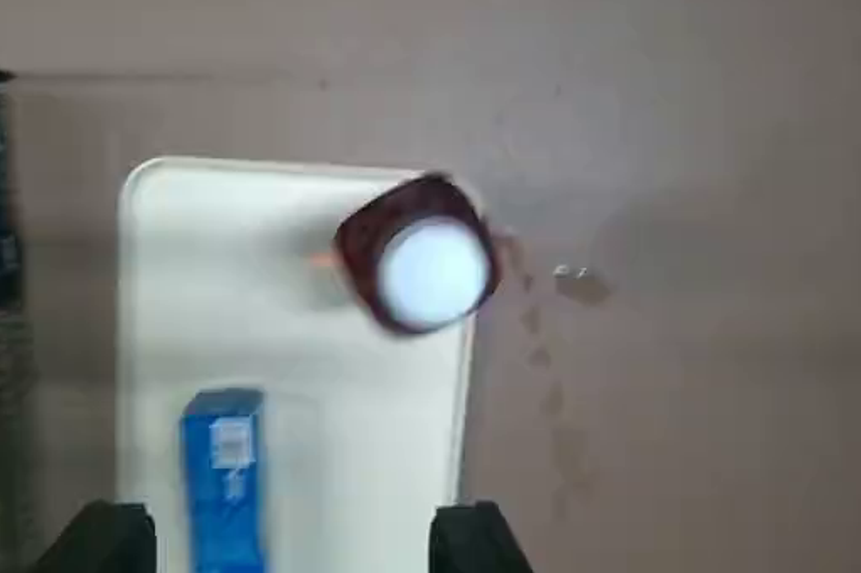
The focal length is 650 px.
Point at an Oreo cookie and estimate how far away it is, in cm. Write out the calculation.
Position in the image: (226, 509)
Edges: (188, 516), (264, 513)
Apparent span = √((264 - 188)² + (516 - 513)²) = 76 px
Real span ≈ 5.5 cm
Distance = focal length · real span / apparent span = 650 · 5.5 / 76 = 47.0 cm
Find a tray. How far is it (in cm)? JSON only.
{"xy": [297, 307], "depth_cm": 49.6}
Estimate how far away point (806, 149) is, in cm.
46.6
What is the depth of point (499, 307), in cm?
49.4
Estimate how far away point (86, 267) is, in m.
0.498
